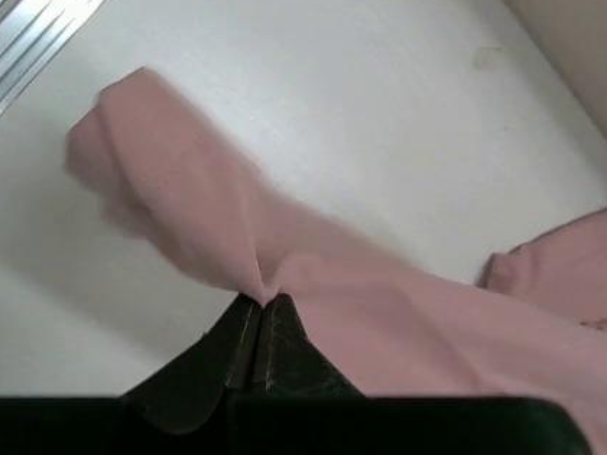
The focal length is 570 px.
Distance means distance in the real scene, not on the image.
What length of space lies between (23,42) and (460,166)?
0.378 m

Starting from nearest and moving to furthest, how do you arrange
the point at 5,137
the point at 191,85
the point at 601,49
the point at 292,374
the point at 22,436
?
1. the point at 22,436
2. the point at 292,374
3. the point at 5,137
4. the point at 191,85
5. the point at 601,49

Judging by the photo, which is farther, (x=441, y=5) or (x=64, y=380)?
(x=441, y=5)

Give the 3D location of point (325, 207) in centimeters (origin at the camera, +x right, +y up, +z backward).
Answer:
(1.9, 1.7, -48.7)

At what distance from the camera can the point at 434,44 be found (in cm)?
51.0

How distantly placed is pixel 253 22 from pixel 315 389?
0.410 metres

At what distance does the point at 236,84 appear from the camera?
448 millimetres

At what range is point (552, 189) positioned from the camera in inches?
22.81

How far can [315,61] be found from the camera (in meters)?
0.470

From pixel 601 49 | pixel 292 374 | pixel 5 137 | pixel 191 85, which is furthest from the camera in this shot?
pixel 601 49

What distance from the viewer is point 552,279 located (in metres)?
0.593

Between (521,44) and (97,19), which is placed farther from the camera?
(521,44)

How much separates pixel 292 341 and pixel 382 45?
430 mm

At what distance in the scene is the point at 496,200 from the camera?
0.555 metres

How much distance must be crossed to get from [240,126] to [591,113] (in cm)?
36.5

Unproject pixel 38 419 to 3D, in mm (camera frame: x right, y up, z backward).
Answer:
(-16, -12, -33)

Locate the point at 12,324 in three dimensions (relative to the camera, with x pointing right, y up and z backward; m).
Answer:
(-0.213, -0.071, -0.405)

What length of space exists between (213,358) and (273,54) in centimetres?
39.5

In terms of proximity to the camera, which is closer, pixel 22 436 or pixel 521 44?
pixel 22 436

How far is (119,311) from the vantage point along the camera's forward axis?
43.2 centimetres

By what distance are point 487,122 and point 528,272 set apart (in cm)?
15.9

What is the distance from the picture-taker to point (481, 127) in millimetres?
539

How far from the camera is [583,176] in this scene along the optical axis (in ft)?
1.944
